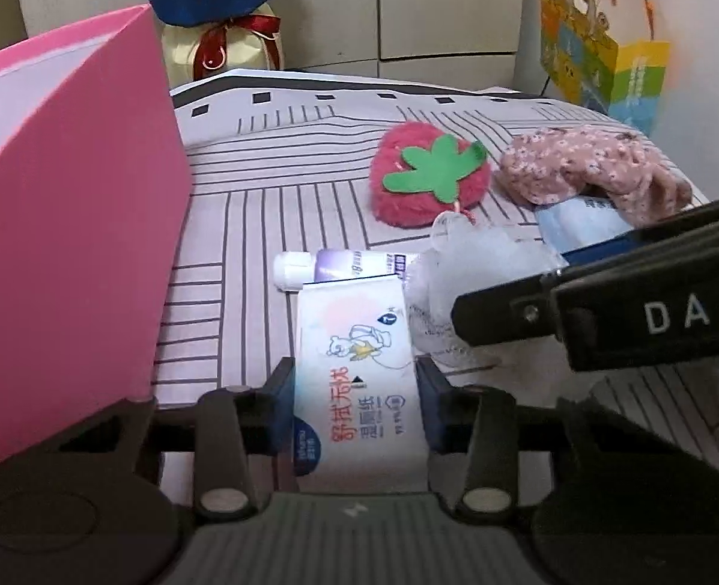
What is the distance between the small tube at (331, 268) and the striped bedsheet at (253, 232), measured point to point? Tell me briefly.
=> Roughly 2.4 inches.
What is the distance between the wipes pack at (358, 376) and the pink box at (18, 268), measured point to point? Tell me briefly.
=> Roughly 4.2 inches.
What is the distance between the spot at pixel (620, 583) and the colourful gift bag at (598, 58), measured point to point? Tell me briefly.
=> Roughly 26.9 inches.
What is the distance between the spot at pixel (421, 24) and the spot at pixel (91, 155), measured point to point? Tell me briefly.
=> Roughly 35.5 inches.
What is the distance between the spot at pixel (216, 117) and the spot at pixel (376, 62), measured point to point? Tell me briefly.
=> Roughly 25.7 inches.
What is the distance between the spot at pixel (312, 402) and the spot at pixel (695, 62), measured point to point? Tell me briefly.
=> Roughly 27.0 inches.
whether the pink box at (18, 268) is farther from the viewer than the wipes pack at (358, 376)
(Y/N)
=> N.
